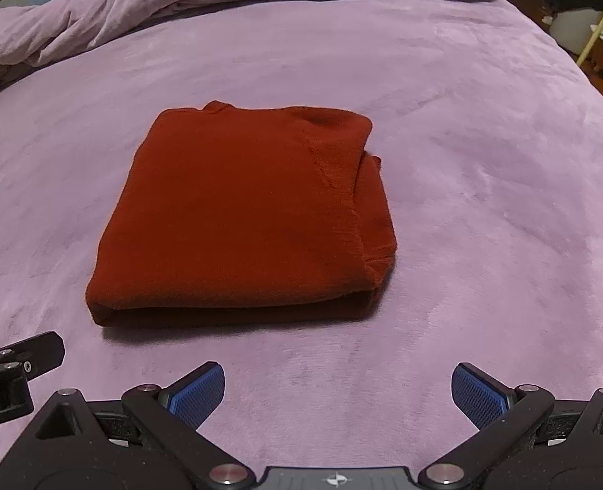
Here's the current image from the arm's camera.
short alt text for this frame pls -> Folded rust-red fabric on a lilac bedspread
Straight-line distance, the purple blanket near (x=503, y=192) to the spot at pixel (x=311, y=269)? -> 21.5 cm
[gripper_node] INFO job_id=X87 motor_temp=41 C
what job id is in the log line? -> The job id is X87.
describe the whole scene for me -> A folded rust-red piece of fabric, possibly a sweater, sits on a soft lilac cover. The open gripper with blue pads on its fingers is at the bottom of the frame. More of the lilac fabric is bunched up at the top left, and a bit of cluttered background shows at the top right.
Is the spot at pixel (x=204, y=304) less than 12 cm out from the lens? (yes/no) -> No
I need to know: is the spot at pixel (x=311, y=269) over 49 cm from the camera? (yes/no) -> No
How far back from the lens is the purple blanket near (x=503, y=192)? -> 31.7 cm
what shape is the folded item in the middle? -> It's roughly a square with rounded corners.
